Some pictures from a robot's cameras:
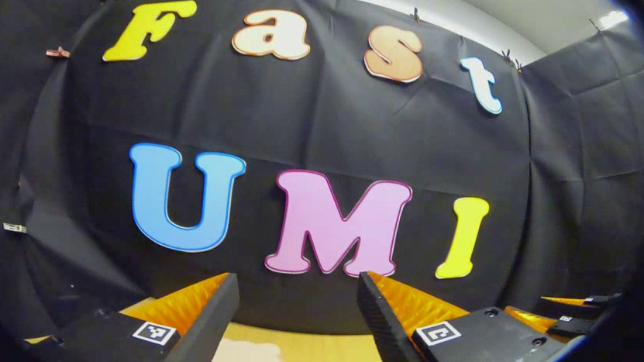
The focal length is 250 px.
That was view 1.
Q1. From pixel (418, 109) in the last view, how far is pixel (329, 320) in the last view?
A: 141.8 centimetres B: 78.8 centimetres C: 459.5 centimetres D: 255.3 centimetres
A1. B

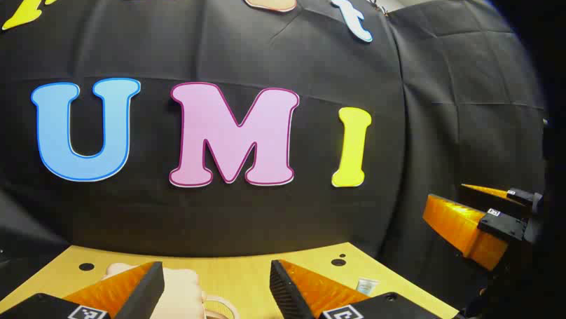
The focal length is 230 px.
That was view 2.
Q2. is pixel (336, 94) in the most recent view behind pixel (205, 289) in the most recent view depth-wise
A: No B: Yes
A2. B

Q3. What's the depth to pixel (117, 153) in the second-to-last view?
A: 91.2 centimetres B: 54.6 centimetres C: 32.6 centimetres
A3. B

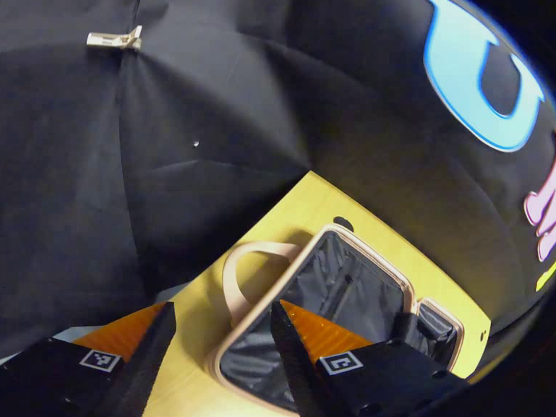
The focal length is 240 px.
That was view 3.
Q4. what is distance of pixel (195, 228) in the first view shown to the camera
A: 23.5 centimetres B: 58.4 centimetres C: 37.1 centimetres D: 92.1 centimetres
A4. B

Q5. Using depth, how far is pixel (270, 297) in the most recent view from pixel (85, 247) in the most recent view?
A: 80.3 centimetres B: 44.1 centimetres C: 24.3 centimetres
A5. B

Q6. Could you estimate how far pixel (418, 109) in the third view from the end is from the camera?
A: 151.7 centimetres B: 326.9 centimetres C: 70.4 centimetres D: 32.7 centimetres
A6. C

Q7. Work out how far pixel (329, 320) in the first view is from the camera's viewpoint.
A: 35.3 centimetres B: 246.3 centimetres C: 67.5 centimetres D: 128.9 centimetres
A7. C

